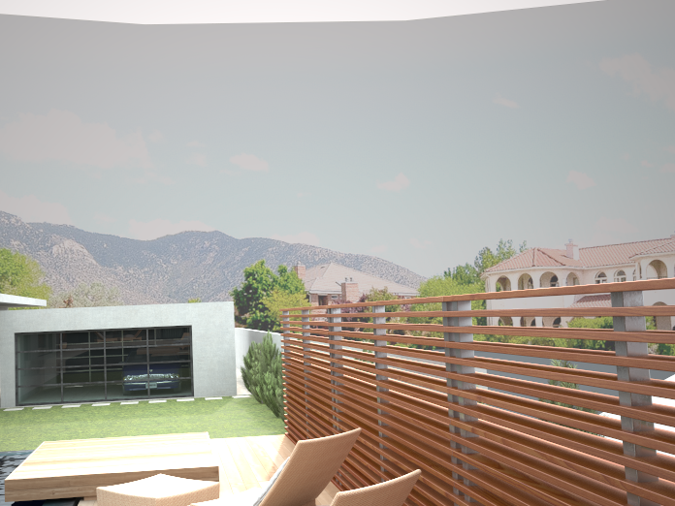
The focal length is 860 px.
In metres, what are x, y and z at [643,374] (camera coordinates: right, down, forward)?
(1.06, 0.42, 3.08)

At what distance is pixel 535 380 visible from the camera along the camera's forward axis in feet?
106

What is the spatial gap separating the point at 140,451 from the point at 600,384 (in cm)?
707

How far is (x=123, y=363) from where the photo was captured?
81.8 feet

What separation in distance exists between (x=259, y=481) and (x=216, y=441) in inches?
116

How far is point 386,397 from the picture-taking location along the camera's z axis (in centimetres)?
627

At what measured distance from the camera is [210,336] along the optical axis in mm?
25380

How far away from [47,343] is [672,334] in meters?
24.0

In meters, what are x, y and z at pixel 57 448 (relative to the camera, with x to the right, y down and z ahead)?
(-3.22, 2.25, 9.72)

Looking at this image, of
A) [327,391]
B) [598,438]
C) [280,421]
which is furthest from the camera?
[280,421]

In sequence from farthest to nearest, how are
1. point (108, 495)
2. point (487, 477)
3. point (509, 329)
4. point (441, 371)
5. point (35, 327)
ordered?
point (35, 327)
point (108, 495)
point (441, 371)
point (487, 477)
point (509, 329)

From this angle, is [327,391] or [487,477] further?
[327,391]

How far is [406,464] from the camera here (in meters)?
5.90

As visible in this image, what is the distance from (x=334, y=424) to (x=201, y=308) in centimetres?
1754

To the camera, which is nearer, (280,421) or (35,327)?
(280,421)

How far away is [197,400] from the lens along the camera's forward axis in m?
24.2

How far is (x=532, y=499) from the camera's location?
398 cm

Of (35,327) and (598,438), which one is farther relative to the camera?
(35,327)

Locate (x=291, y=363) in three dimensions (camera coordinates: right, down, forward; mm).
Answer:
(-600, 1419, 11065)

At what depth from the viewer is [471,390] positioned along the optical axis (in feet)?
15.5

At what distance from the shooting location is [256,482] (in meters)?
8.65

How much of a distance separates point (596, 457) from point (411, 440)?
2.67 metres

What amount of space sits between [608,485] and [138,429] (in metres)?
15.7
